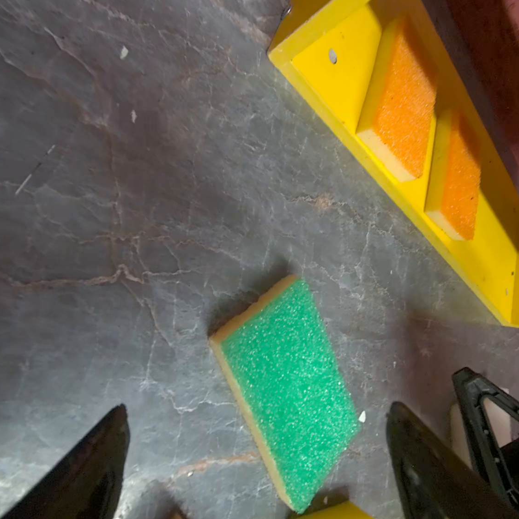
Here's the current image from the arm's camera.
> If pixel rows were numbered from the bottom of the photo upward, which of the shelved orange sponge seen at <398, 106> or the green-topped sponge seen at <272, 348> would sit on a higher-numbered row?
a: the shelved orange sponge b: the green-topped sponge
a
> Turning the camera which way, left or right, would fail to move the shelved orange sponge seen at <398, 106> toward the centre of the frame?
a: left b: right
a
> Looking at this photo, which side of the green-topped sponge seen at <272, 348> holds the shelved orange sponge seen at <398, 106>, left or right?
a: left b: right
b
